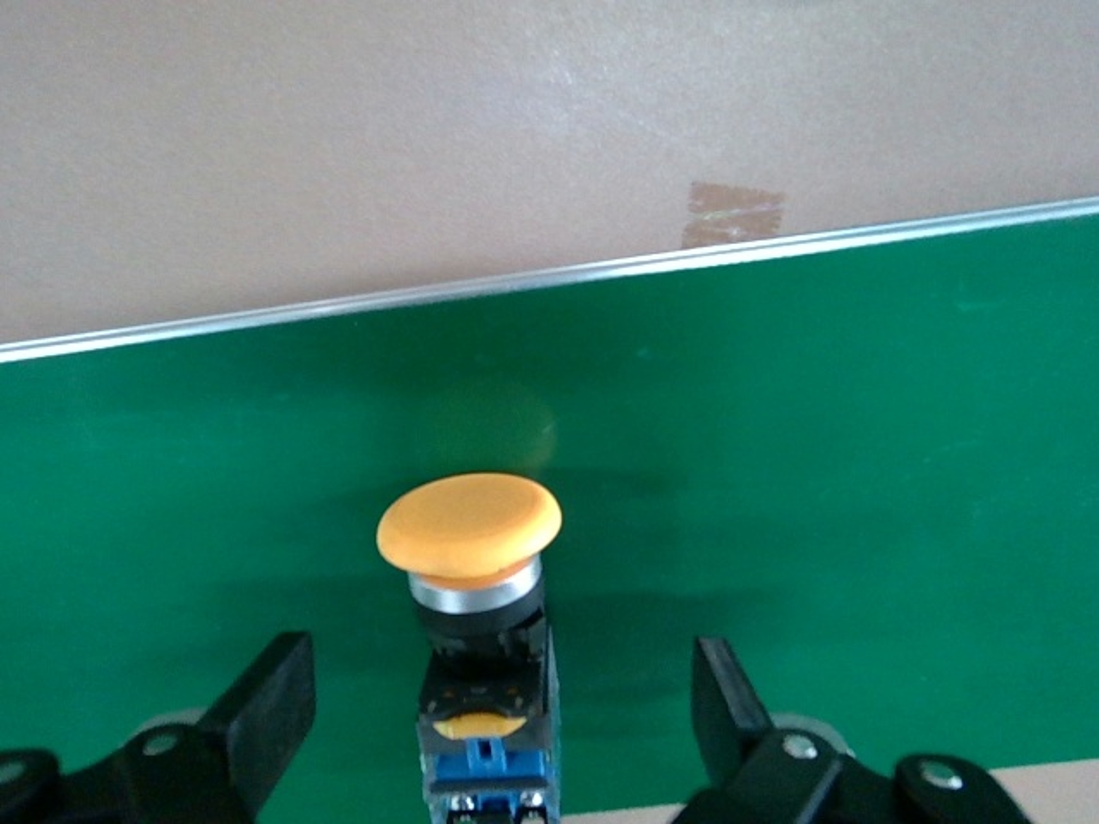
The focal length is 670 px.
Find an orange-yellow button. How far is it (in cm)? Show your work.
Pixel: (474, 524)
Edge pixels: (380, 526), (558, 526)
Size in pixels = 558 - 380 = 178 px
Actual size ≈ 3.8 cm
Depth = focal length * actual size / size in pixels = 670 * 3.8 / 178 = 14.3 cm
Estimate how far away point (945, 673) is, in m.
0.172
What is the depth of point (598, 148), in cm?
19.9
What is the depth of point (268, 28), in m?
0.188
